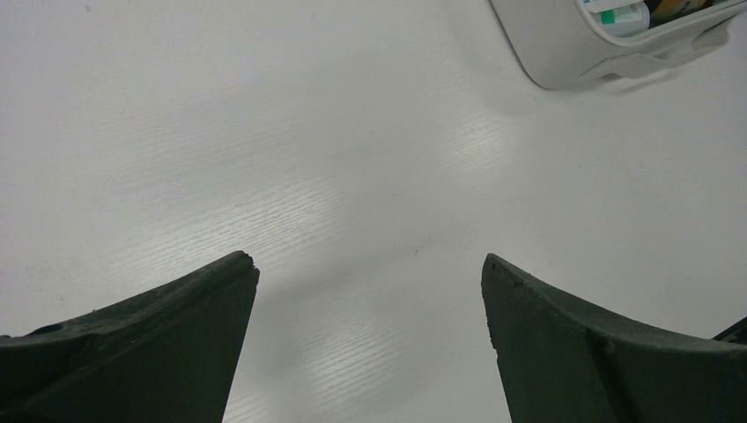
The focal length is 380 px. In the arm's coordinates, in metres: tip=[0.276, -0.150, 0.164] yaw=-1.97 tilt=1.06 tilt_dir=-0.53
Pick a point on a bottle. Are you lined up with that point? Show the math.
Bottle: at (624, 21)
Going straight down, the gripper lands at: (331, 267)
Error right in the picture ≈ 0.244 m
Error up in the picture ≈ 0.211 m
Picture right, in the arm's axes = (cos(yaw), sin(yaw)) = (cos(-1.97), sin(-1.97)) = (-0.389, -0.921)
Picture up, in the arm's axes = (-sin(yaw), cos(yaw)) = (0.921, -0.389)
Move = error right × picture right + error up × picture up = 0.244 × (-0.389, -0.921) + 0.211 × (0.921, -0.389) = (0.099, -0.307) m
Target = tip + move = (0.276, -0.150) + (0.099, -0.307) = (0.375, -0.457) m
Distance to move = √(0.099² + (-0.307)²) = 0.323 m
Lined up (within 0.02 m)? 0.323 ≥ 0.02, so no
